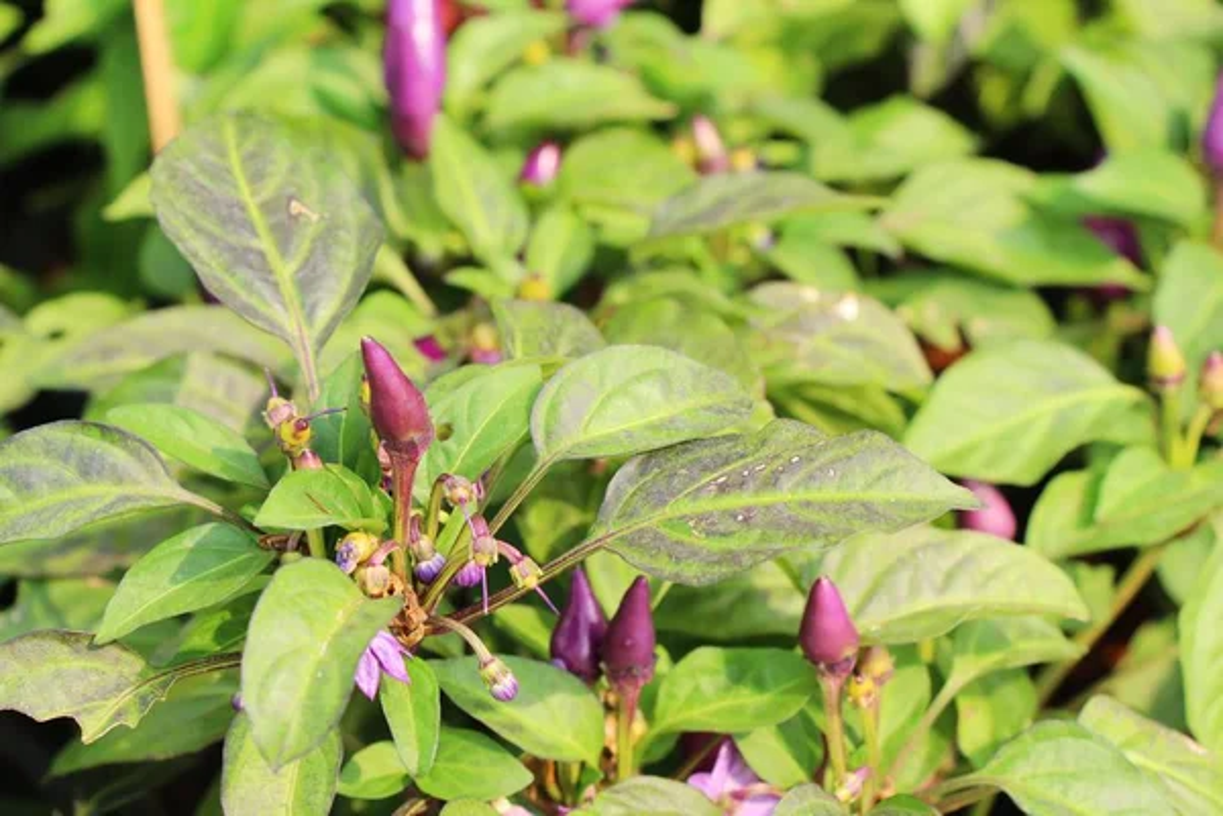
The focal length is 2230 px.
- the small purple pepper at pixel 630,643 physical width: 0.01 meters
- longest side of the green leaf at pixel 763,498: 0.06 meters
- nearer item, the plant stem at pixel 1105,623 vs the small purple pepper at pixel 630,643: the small purple pepper
